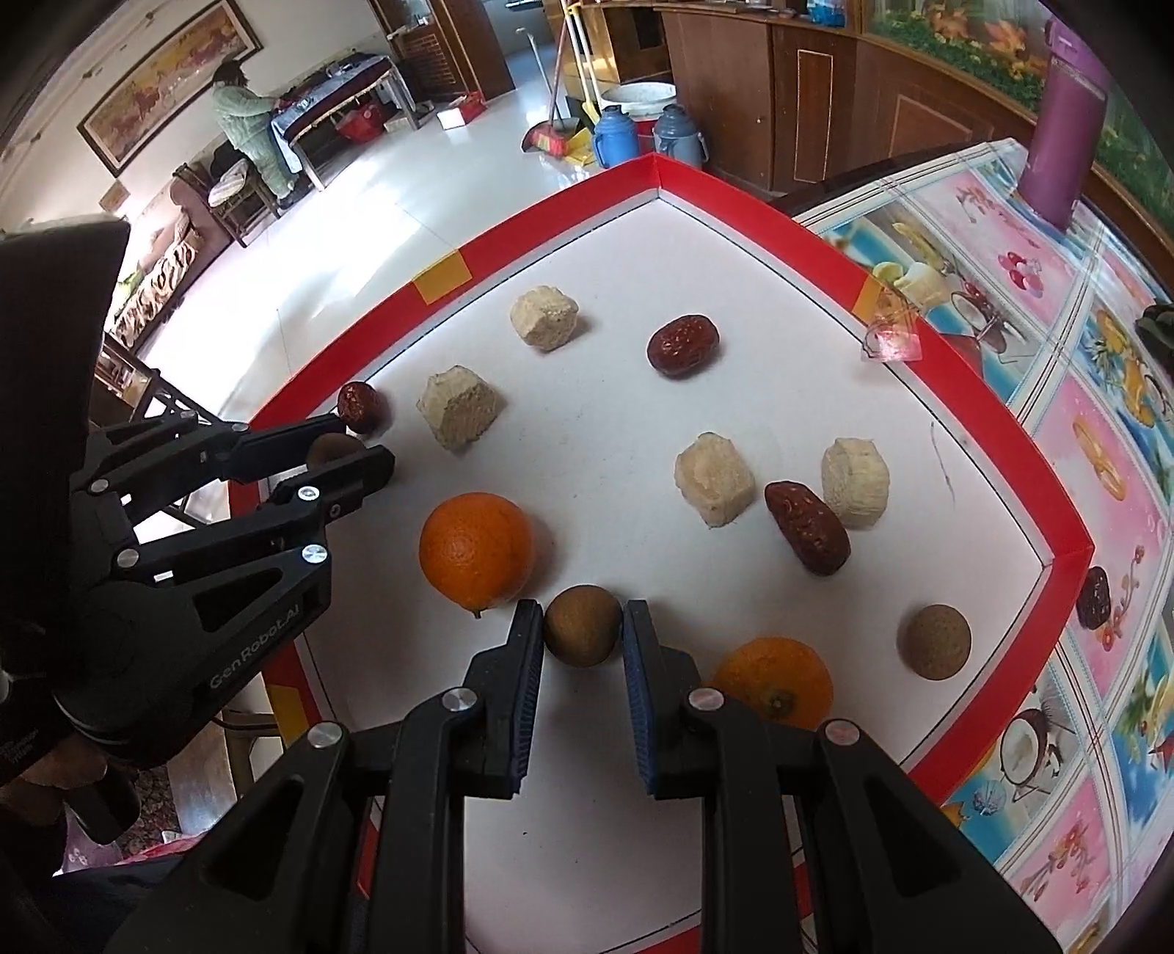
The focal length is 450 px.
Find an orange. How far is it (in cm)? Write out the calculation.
Pixel: (475, 541)
Opposite edges: (429, 516), (526, 581)
Size in pixels = √((526 - 429)² + (581 - 516)²) = 117 px
Physical size ≈ 3.2 cm
Depth = focal length × physical size / size in pixels = 450 × 3.2 / 117 = 12.3 cm
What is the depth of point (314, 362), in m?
0.173
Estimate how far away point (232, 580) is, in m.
0.086
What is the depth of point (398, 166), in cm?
203.8
